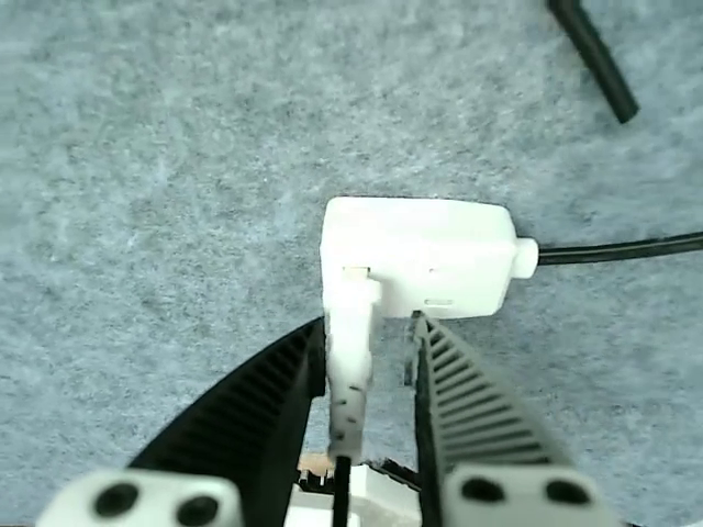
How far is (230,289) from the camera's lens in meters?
0.162

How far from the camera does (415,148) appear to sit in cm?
12.0

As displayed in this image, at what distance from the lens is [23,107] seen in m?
0.120

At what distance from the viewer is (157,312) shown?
173mm

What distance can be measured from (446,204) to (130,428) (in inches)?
7.62

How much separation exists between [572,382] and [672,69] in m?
0.121

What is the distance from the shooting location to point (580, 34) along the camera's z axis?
97 mm

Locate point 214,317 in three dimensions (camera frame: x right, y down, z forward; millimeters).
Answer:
(-48, 19, 173)

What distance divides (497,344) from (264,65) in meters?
0.120

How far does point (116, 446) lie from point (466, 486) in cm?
23.2

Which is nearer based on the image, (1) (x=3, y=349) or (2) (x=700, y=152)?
(2) (x=700, y=152)

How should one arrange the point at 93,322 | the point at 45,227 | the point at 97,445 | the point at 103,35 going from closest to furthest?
the point at 103,35 → the point at 45,227 → the point at 93,322 → the point at 97,445

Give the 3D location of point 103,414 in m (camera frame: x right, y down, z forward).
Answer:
(-0.114, 0.070, 0.229)

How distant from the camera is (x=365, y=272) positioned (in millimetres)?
121

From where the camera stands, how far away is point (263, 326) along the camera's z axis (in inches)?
6.88

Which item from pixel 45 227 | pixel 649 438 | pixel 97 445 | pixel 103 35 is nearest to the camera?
pixel 103 35

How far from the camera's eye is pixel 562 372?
183mm

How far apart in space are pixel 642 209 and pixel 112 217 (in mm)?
144

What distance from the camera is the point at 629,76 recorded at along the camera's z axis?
104 millimetres

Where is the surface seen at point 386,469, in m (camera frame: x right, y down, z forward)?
(0.017, 0.102, 0.245)

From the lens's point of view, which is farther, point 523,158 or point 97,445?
point 97,445

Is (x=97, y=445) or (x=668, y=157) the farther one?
(x=97, y=445)

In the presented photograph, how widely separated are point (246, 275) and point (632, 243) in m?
0.112
